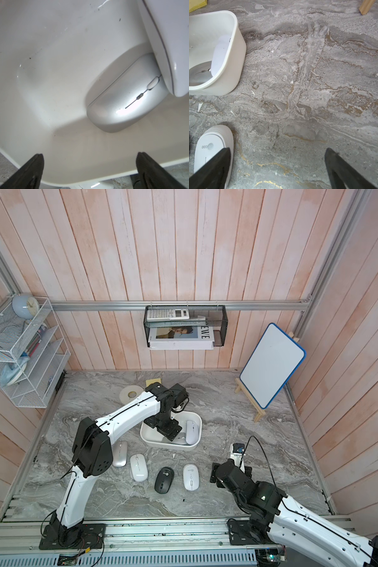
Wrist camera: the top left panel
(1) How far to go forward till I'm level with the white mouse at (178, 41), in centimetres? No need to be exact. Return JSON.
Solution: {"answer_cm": 4}
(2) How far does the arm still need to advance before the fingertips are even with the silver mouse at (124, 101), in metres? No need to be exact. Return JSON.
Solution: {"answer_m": 0.06}
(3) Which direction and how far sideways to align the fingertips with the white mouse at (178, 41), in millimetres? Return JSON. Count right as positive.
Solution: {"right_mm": 75}
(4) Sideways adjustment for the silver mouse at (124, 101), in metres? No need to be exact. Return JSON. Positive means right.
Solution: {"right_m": 0.04}
